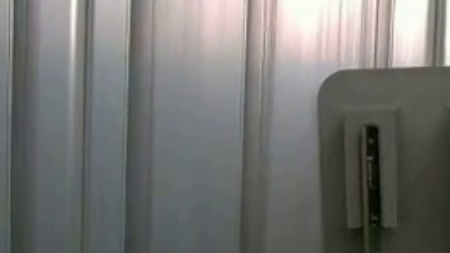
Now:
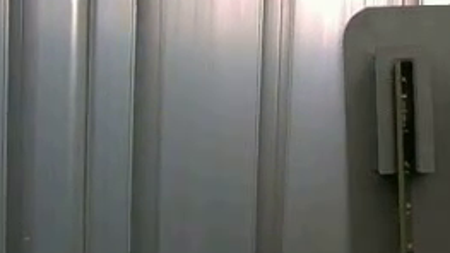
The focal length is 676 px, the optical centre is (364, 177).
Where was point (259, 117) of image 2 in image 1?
[241, 166]
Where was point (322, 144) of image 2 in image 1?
[298, 192]
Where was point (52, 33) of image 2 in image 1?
[51, 89]
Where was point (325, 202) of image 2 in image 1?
[302, 245]
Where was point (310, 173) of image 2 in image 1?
[287, 219]
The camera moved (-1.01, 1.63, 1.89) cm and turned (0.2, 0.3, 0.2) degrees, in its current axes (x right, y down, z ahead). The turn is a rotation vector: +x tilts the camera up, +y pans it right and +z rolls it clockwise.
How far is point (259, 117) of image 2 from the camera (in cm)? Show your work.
Match in image 1: (241, 166)
Lens distortion: small
Corrected for the turn = (241, 166) rotated by (-0.2, -0.3, -0.2) degrees = (237, 169)
Shift in y = 169 - 117 = 52 px
Pixels from centre = 169 - 177 = -8 px
Depth = (focal length × move down - pixels from centre × move ahead) / shift = (676 × 1.63 - (-8) × 1.89) / 52 = (1101.88 - (-15.12)) / 52 = 1117 / 52 = 21.5 cm
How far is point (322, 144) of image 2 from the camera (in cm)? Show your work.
Match in image 1: (298, 192)
Lens distortion: small
Corrected for the turn = (298, 192) rotated by (-0.2, -0.3, -0.2) degrees = (294, 195)
Shift in y = 195 - 144 = 51 px
Pixels from centre = 195 - 177 = 18 px
Depth = (focal length × move down - pixels from centre × move ahead) / shift = (676 × 1.63 - 18 × 1.89) / 51 = (1101.88 - 34.02) / 51 = 1067.86 / 51 = 20.9 cm
